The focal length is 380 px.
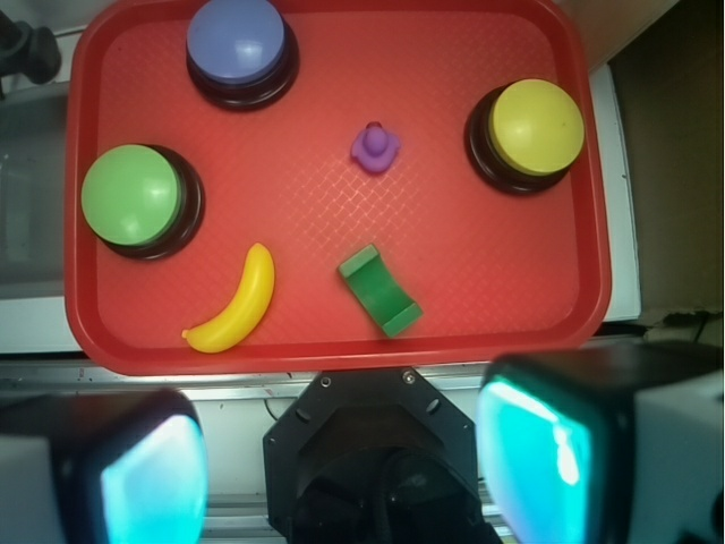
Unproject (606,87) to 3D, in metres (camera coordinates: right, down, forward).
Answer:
(0.230, -0.166, 0.306)

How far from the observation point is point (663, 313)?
0.909 feet

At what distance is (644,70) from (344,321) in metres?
0.317

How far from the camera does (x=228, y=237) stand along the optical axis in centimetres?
28.5

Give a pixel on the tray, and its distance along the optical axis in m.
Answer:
(487, 317), 0.287 m

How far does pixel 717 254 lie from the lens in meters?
0.228

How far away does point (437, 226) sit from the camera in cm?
29.0

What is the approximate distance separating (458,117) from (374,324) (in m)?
0.179

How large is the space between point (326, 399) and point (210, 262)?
5.31 inches

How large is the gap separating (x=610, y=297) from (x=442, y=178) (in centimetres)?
15.8

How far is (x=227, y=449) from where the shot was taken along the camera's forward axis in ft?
0.920

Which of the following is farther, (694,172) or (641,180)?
(641,180)

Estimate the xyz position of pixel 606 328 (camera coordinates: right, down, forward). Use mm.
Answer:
(219, 42, 300)

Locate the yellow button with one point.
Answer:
(536, 126)

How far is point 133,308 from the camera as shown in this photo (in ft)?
0.918

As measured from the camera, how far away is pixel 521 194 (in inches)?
11.54

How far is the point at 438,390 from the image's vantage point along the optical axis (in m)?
0.273
